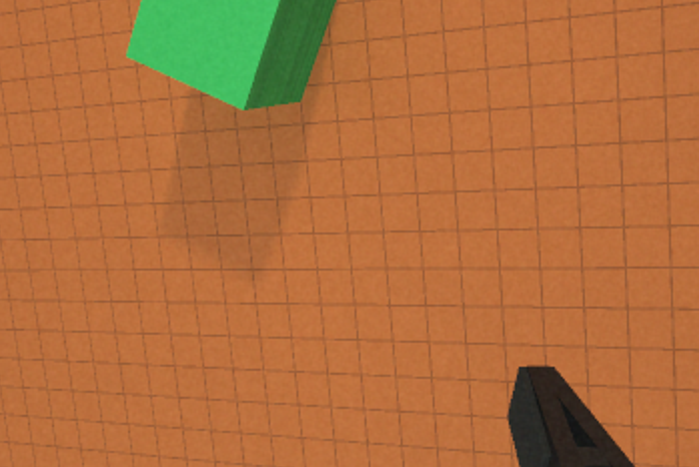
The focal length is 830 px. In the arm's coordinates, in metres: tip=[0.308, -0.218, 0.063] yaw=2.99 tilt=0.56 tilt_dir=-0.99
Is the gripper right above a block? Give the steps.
Block: at (231, 17)
Spot straight below the gripper: (437, 230)
Offset right in the image ≈ -0.049 m
Offset up in the image ≈ 0.059 m
Image right, in the arm's axes = (cos(yaw), sin(yaw)) = (cos(2.99), sin(2.99)) = (-0.989, 0.151)
Image up, in the arm's axes = (-sin(yaw), cos(yaw)) = (-0.151, -0.989)
Move = offset right × image right + offset up × image up = -0.049 × (-0.989, 0.151) + 0.059 × (-0.151, -0.989) = (0.040, -0.066) m
Target = tip + move = (0.308, -0.218) + (0.040, -0.066) = (0.348, -0.284) m
Distance to move = √(0.040² + (-0.066)²) = 0.077 m
Lined up (within 0.02 m)? 0.077 ≥ 0.02, so no
